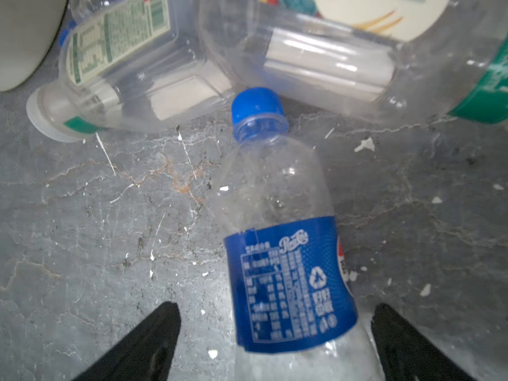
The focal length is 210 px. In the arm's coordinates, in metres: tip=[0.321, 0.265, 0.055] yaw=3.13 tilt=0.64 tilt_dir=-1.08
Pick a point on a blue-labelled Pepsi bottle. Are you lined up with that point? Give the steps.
Blue-labelled Pepsi bottle: pixel (281, 264)
Going straight down, the gripper lands at: (273, 312)
Error right in the image ≈ 0.009 m
Error up in the image ≈ 0.023 m
Image right, in the arm's axes = (cos(yaw), sin(yaw)) = (cos(3.13), sin(3.13)) = (-1.000, 0.012)
Image up, in the arm's axes = (-sin(yaw), cos(yaw)) = (-0.012, -1.000)
Move = error right × image right + error up × image up = 0.009 × (-1.000, 0.012) + 0.023 × (-0.012, -1.000) = (-0.009, -0.023) m
Goal = tip + move = (0.321, 0.265) + (-0.009, -0.023) = (0.312, 0.242) m
Length of the move = √((-0.009)² + (-0.023)²) = 0.025 m
Lined up (within 0.02 m)? 0.025 ≥ 0.02, so no
